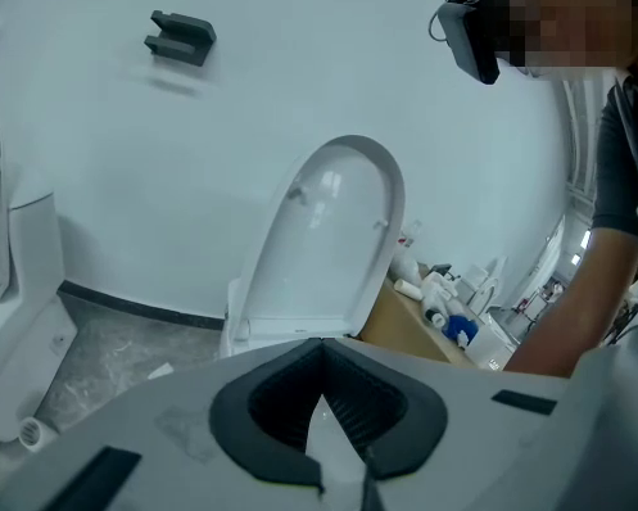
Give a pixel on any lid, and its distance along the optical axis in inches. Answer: [333, 239], 18.4 in
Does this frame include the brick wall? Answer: no
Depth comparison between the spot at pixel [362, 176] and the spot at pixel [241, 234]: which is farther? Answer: the spot at pixel [241, 234]
